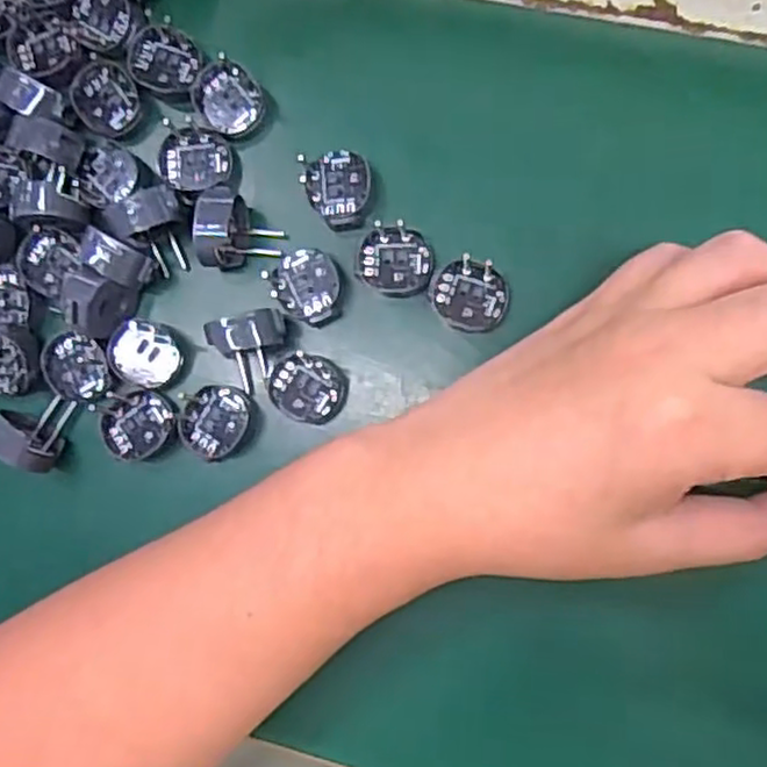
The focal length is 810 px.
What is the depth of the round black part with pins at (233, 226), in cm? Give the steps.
Endpoints: (191, 234), (287, 234)
Actual size ≈ 3.6 cm
Apparent size = 287 - 191 = 96 px
Distance = focal length · actual size / apparent size = 810 · 3.6 / 96 = 30.4 cm
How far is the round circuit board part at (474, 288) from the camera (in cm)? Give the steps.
Endpoints: (429, 293), (510, 293)
Actual size ≈ 3.0 cm
Apparent size = 510 - 429 = 81 px
Distance = focal length · actual size / apparent size = 810 · 3.0 / 81 = 30.0 cm
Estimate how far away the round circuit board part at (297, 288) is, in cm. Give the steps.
Endpoints: (261, 277), (342, 277)
Actual size ≈ 3.1 cm
Apparent size = 342 - 261 = 81 px
Distance = focal length · actual size / apparent size = 810 · 3.1 / 81 = 31.0 cm
